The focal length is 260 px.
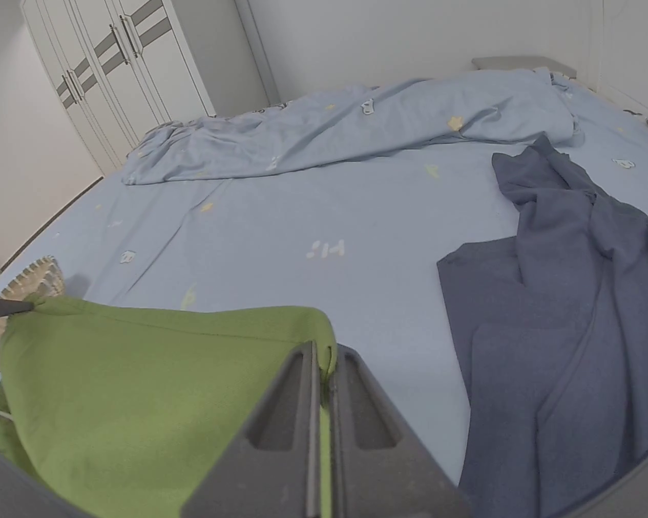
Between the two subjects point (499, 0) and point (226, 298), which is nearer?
point (226, 298)

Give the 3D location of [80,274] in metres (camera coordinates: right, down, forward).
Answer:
(-0.525, 0.056, 0.455)

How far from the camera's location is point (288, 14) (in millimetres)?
1028

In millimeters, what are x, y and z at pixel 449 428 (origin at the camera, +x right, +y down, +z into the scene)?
(96, 134, 182)

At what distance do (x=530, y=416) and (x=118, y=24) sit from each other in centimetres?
183.9

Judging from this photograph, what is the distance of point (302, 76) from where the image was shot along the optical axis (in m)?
1.296

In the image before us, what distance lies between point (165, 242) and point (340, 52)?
131.1 cm

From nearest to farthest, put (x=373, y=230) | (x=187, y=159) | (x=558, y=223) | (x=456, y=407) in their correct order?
(x=456, y=407) < (x=558, y=223) < (x=373, y=230) < (x=187, y=159)

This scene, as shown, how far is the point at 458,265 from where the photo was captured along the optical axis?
0.894 feet

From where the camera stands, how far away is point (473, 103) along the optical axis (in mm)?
422

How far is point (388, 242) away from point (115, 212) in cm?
77.0

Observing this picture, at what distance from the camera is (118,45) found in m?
0.876

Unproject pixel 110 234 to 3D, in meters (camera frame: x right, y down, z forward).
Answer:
(-0.528, -0.042, 0.549)

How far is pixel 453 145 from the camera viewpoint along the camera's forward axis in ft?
1.459

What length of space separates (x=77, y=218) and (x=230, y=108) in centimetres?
87.1

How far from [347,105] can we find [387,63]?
0.898 m

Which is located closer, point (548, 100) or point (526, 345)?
point (526, 345)

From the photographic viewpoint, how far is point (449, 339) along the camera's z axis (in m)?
0.230

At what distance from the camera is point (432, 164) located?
0.420 m

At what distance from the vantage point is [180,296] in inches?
13.73

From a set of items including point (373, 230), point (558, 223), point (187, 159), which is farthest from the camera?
point (187, 159)

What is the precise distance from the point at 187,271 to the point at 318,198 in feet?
0.787

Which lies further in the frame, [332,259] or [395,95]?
[395,95]
